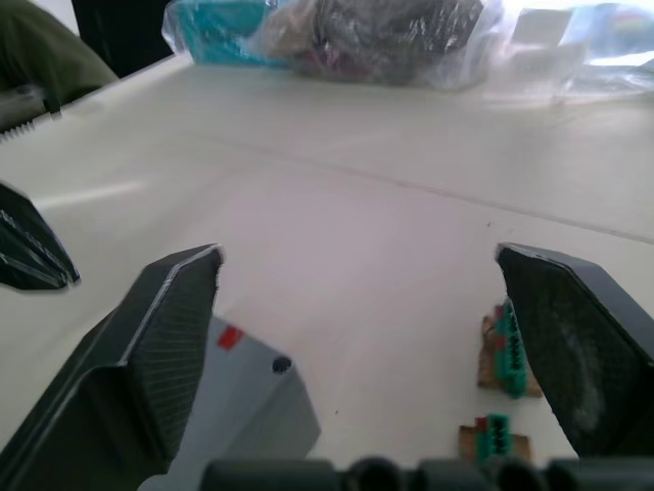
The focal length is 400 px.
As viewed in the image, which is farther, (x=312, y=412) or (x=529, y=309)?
(x=312, y=412)

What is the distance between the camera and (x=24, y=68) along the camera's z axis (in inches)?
31.11

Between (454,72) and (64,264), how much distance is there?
1.313 ft

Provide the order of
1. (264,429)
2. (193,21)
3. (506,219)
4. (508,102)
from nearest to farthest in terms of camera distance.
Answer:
(264,429) < (506,219) < (508,102) < (193,21)

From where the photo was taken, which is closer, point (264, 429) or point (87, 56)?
point (264, 429)

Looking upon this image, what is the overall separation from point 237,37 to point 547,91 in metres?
0.410

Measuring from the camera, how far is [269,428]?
142mm

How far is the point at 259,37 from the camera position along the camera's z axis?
1.744 feet

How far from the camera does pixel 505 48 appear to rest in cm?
40.2

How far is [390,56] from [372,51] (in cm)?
2.3

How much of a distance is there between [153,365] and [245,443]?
0.082m

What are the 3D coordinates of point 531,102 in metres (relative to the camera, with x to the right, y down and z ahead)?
(0.189, -0.129, 0.365)

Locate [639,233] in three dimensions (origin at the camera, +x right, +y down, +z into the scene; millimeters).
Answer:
(179, -6, 226)

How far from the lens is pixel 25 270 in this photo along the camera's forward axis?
0.146 m

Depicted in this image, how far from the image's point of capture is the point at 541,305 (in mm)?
81

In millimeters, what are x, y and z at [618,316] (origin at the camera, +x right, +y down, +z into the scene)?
(47, 12, 63)

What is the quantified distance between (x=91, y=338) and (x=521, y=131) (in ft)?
1.175

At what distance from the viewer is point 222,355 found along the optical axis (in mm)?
151

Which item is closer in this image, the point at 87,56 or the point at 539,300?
the point at 539,300

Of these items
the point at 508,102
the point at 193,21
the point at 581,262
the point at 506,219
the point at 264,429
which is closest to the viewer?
the point at 581,262

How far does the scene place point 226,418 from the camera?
13.2cm

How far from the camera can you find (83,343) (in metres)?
0.063

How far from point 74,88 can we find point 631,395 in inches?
37.70
